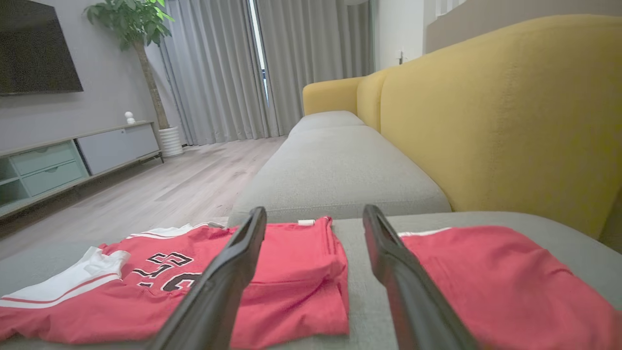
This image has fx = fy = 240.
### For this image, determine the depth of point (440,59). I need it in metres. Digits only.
0.687

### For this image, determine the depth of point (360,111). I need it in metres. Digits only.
2.198

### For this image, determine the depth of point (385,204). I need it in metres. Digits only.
0.547

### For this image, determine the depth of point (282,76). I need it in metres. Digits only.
3.357

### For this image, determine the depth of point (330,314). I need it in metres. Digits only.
0.208

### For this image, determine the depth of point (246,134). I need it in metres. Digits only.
3.696

